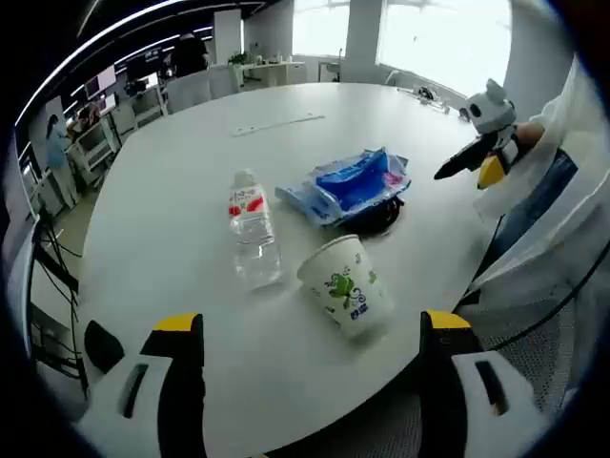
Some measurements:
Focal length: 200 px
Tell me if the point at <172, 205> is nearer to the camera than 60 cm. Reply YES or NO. YES.
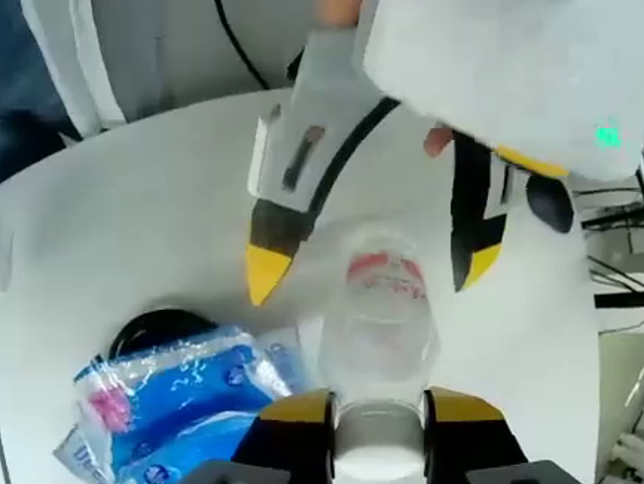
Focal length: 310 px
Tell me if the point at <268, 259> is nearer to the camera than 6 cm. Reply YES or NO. NO.
